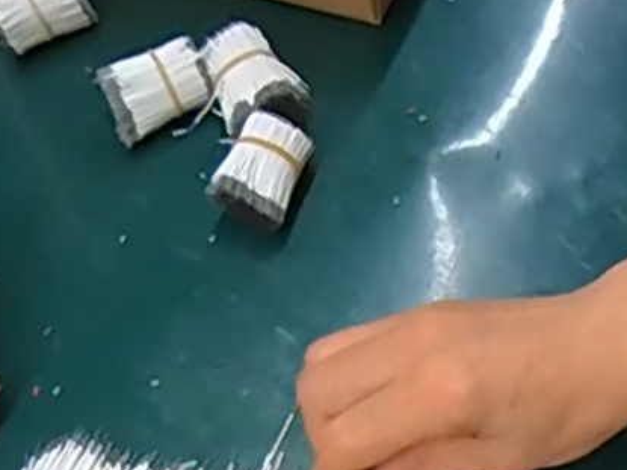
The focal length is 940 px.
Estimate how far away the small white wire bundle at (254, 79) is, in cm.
46.6
